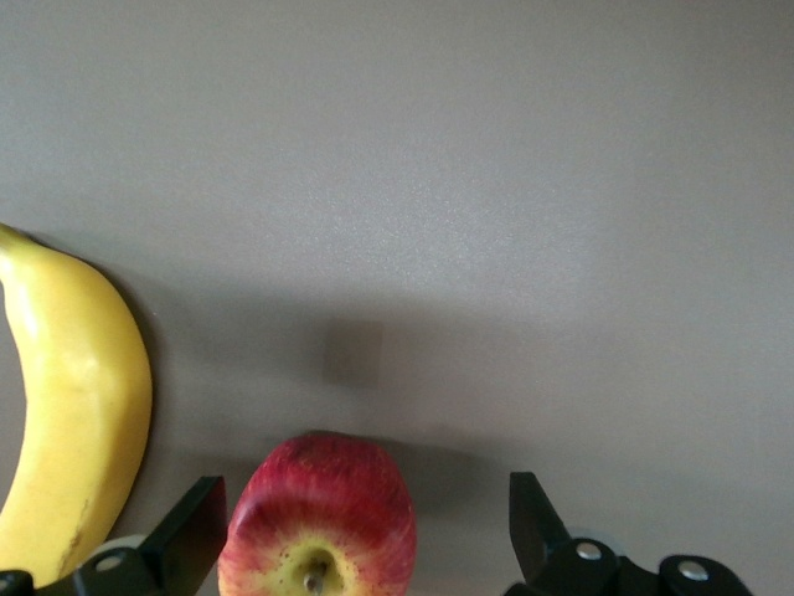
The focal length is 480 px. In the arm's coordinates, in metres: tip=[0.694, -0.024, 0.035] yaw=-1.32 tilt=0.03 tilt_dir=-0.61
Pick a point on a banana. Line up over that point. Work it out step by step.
Banana: at (68, 421)
Going straight down, the gripper lands at: (372, 470)
Error right in the image ≈ -0.109 m
Error up in the image ≈ 0.021 m
Image right, in the arm's axes = (cos(yaw), sin(yaw)) = (cos(-1.32), sin(-1.32)) = (0.248, -0.969)
Image up, in the arm's axes = (-sin(yaw), cos(yaw)) = (0.969, 0.248)
Move = error right × image right + error up × image up = -0.109 × (0.248, -0.969) + 0.021 × (0.969, 0.248) = (-0.007, 0.111) m
New position = tip + move = (0.694, -0.024) + (-0.007, 0.111) = (0.687, 0.087) m
Distance to move = √((-0.007)² + 0.111²) = 0.111 m
Lined up before moving (within 0.02 m)? 0.111 ≥ 0.02, so no
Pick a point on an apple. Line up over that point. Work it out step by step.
Apple: at (320, 514)
Going straight down, the gripper lands at: (372, 470)
Error right in the image ≈ -0.017 m
Error up in the image ≈ -0.008 m
Image right, in the arm's axes = (cos(yaw), sin(yaw)) = (cos(-1.32), sin(-1.32)) = (0.248, -0.969)
Image up, in the arm's axes = (-sin(yaw), cos(yaw)) = (0.969, 0.248)
Move = error right × image right + error up × image up = -0.017 × (0.248, -0.969) + (-0.008) × (0.969, 0.248) = (-0.012, 0.014) m
New position = tip + move = (0.694, -0.024) + (-0.012, 0.014) = (0.682, -0.010) m
Distance to move = √((-0.012)² + 0.014²) = 0.018 m
Lined up before moving (within 0.02 m)? 0.018 < 0.02, so yes
